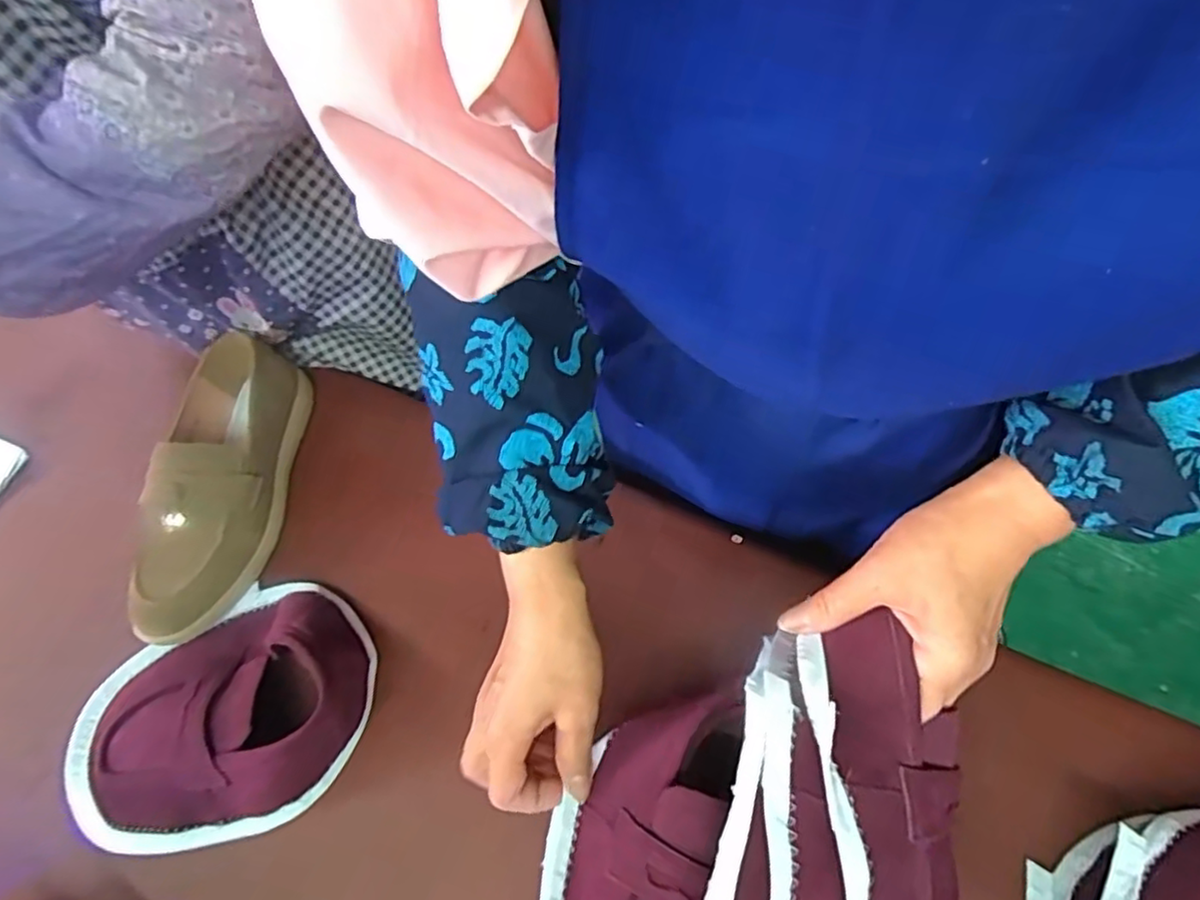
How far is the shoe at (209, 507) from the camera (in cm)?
56.1
